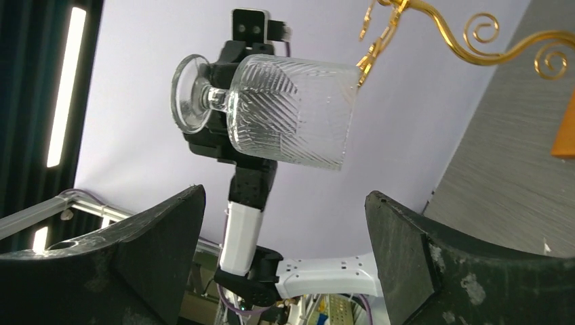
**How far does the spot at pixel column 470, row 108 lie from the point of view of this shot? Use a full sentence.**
The spot at pixel column 470, row 108 has a depth from the camera of 71.1 cm.

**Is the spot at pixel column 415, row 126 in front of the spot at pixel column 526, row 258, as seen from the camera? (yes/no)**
No.

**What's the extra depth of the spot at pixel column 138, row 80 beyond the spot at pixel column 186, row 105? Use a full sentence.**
The difference in camera distance, the spot at pixel column 138, row 80 minus the spot at pixel column 186, row 105, is 54.3 cm.

